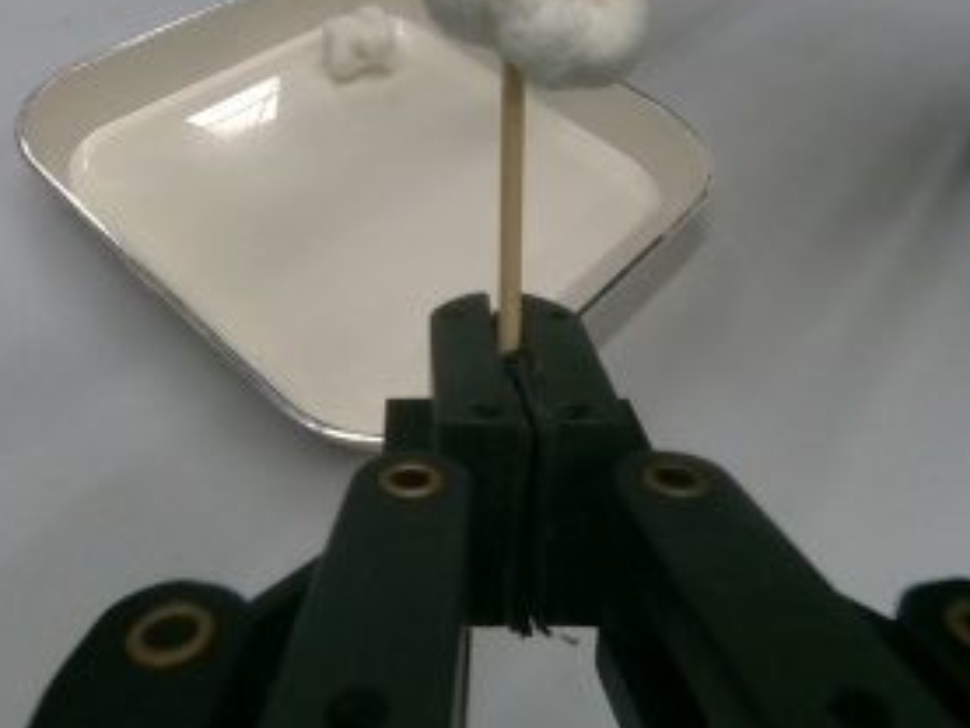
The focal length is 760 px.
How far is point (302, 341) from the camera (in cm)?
18.4
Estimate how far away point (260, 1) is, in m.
0.24
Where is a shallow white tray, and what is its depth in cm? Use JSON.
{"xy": [281, 187], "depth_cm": 21.5}
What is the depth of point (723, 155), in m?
0.25
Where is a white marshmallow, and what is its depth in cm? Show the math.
Position in the image: (362, 40)
Edges: (326, 49), (394, 33)
Apparent size = sqrt((394 - 326)^2 + (49 - 33)^2) = 70 px
True size: about 2.2 cm
Distance = focal length * true size / apparent size = 760 * 2.2 / 70 = 23.9 cm
